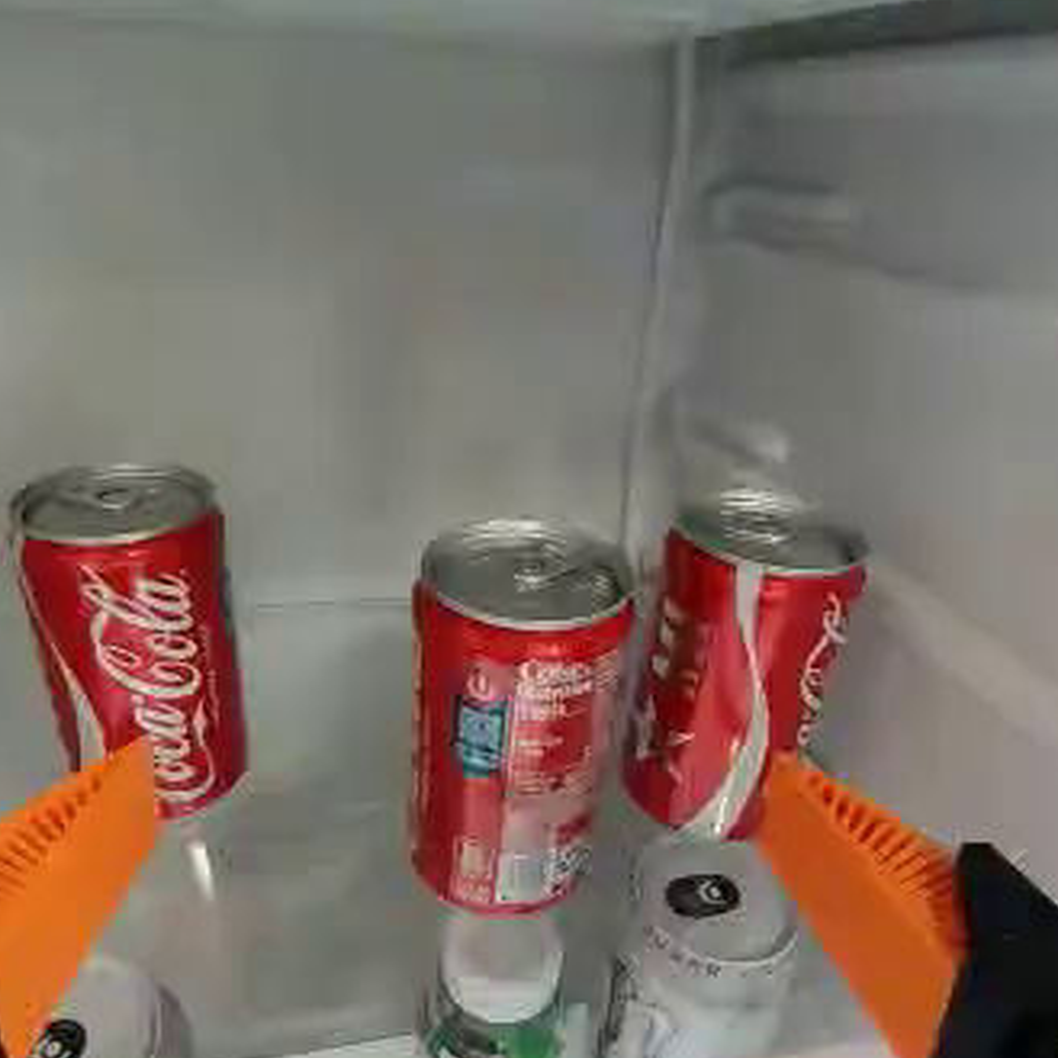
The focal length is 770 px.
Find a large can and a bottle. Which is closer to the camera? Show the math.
Large can: at (519, 599), depth ≈ 18.5 cm
Bottle: at (490, 1014), depth ≈ 24.5 cm
Depths: 18.5 < 24.5
Answer: large can
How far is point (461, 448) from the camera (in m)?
0.376
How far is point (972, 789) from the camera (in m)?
0.220
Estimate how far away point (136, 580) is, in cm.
20.6
